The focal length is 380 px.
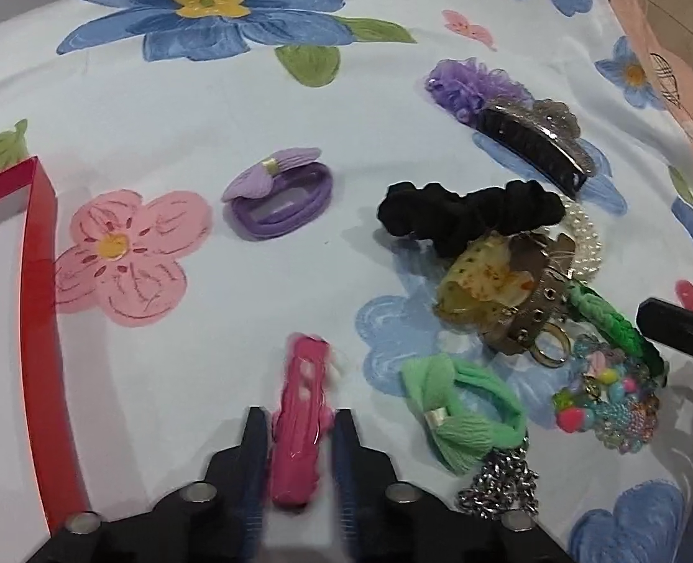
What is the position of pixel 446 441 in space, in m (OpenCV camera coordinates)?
(0.036, 0.054, 0.122)

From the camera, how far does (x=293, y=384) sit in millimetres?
125

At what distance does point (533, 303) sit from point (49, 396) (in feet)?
0.569

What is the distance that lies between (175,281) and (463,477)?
13.6cm

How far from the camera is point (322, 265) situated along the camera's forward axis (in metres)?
0.160

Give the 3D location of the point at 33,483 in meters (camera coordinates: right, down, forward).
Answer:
(-0.110, 0.070, 0.087)

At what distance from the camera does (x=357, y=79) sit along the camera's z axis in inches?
9.91

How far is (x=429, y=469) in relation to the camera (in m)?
0.122

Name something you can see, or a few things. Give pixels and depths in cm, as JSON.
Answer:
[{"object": "pink hair clip", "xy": [298, 429], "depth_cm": 11.5}, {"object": "red tray", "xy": [44, 262], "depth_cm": 12.4}]

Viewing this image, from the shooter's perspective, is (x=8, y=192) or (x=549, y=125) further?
(x=549, y=125)

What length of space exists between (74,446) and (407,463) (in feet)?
0.390

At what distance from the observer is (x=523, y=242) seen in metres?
0.163

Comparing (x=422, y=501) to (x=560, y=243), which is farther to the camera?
(x=560, y=243)

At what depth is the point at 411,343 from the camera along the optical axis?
0.149 metres

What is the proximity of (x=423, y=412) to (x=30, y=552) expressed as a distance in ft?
0.504

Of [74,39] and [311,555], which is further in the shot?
[74,39]

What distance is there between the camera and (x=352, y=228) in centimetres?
17.4

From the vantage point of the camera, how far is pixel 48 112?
177 millimetres
